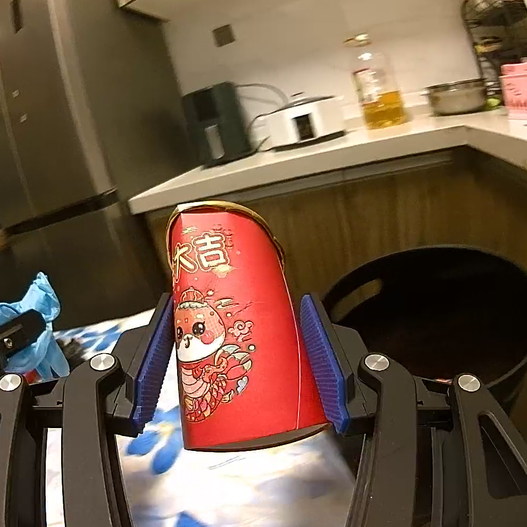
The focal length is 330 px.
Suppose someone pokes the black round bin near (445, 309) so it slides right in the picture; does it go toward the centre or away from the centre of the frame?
away from the centre
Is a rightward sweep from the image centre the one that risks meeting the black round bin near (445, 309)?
yes
